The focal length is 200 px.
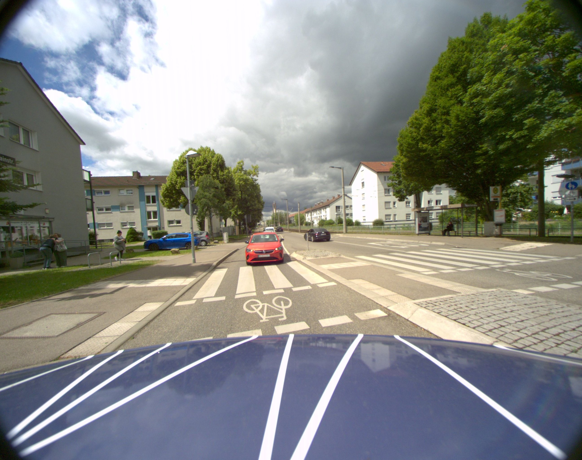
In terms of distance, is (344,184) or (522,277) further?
(344,184)

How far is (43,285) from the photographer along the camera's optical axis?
6.69 metres

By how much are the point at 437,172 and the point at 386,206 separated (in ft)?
93.7

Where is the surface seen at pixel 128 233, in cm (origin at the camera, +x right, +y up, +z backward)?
(-2464, -18, -3077)

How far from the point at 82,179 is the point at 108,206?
719 inches

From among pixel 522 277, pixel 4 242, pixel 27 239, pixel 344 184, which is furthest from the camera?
pixel 344 184

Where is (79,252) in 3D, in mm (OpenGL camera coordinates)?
(-18052, -1736, -17364)

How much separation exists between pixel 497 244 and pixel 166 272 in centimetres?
1694

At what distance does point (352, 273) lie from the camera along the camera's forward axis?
6.83 m

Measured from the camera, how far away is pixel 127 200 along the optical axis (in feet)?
109

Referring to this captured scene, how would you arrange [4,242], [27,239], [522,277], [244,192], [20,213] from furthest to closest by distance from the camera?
[244,192] → [27,239] → [4,242] → [20,213] → [522,277]

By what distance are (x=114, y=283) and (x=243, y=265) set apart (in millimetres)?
4705

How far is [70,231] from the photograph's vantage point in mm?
16517

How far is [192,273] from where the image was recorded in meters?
8.16

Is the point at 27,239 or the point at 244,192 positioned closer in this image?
the point at 27,239

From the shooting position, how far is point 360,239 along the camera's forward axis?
20557mm

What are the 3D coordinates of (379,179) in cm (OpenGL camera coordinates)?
(1813, 1089, -4228)

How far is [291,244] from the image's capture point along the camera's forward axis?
20210mm

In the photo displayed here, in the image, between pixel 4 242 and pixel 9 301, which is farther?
pixel 4 242

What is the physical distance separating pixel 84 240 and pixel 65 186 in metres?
4.78

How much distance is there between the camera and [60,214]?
616 inches

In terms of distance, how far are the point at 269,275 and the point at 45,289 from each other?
6.78m

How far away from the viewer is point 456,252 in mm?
10575
